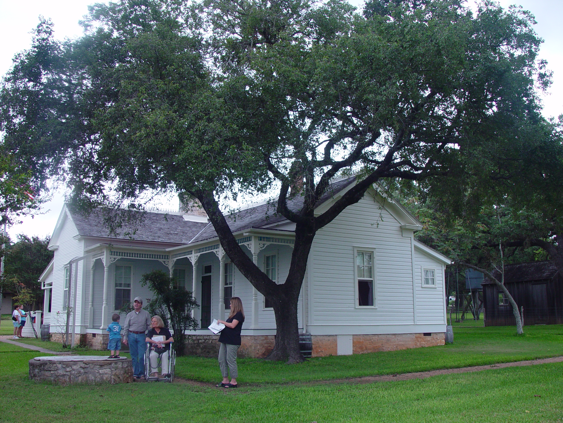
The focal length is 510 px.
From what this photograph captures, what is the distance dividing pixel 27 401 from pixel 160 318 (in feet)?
9.39

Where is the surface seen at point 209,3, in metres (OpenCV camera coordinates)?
(-1.97, -5.70, 14.09)

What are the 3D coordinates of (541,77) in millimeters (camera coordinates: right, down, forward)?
(6318, -3254, 12484)

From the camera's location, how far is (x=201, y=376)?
1083 cm

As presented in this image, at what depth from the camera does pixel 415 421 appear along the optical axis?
6.50 m

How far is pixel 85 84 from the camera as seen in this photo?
13742mm

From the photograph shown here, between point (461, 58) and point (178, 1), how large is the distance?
25.3 feet

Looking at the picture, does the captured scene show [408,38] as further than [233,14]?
No

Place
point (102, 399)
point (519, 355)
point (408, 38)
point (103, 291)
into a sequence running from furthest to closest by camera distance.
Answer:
1. point (103, 291)
2. point (519, 355)
3. point (408, 38)
4. point (102, 399)

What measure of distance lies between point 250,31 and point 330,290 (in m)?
8.24

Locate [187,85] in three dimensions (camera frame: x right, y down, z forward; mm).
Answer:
(-2293, -3076, 12523)

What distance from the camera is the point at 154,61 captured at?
1266 cm

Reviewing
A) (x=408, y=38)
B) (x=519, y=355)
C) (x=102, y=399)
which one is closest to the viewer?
(x=102, y=399)

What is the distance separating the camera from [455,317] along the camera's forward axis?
53688mm

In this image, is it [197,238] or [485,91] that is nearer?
[485,91]

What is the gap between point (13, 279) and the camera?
2972cm

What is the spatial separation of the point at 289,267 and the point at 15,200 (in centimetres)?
798

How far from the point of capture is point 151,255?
20.0 m

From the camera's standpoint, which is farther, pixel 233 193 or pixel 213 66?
pixel 213 66

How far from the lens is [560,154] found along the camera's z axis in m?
12.3

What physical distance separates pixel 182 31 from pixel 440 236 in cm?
1703

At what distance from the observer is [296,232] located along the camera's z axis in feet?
46.6

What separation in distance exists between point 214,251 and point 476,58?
387 inches
